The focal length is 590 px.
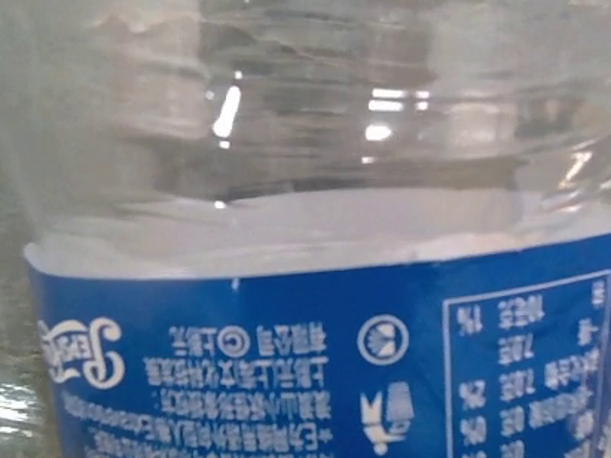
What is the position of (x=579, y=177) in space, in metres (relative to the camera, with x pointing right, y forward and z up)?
(0.048, 0.101, 0.009)

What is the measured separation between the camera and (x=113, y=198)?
9.3 centimetres

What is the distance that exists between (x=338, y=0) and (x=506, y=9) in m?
0.027

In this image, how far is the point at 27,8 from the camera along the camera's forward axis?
0.087 metres

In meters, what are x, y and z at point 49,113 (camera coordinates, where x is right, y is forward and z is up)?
(-0.038, 0.090, 0.017)

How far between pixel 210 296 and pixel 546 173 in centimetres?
7.1

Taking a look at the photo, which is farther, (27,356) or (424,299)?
(27,356)

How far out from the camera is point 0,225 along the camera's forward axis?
3.61 inches

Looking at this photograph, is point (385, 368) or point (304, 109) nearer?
point (385, 368)

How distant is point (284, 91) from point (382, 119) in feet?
0.054

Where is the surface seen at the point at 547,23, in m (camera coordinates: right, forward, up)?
(0.040, 0.096, 0.034)

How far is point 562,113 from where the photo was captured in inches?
3.89

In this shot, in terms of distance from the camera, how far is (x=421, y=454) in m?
0.051

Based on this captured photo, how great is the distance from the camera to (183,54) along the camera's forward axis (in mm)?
91

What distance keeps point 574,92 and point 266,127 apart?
5.2cm

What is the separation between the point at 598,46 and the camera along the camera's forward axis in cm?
9.8

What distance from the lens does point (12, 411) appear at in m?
0.096

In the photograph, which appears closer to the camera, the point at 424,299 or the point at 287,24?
the point at 424,299

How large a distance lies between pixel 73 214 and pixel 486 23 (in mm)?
72

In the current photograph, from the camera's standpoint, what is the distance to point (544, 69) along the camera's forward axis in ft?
0.319

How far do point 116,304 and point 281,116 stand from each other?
0.157ft
